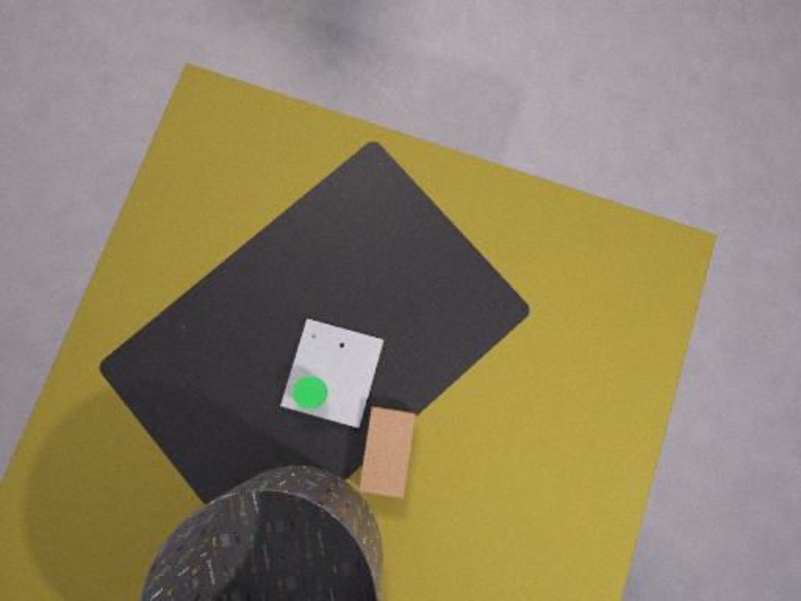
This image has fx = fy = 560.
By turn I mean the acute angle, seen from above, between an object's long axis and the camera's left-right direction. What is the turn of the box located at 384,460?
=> About 81°.
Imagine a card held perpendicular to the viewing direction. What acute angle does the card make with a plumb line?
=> About 81°.
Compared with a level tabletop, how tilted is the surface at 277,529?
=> About 0°.
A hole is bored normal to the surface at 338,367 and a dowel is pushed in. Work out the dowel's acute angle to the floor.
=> About 90°.
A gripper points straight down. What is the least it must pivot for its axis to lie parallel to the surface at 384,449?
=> About 90°.
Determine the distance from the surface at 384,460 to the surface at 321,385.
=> About 10.4 centimetres.
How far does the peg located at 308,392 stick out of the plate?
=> About 2.1 centimetres.
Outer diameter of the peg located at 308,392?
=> About 3.5 centimetres.
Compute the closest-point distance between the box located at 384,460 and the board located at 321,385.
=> About 0.8 centimetres.
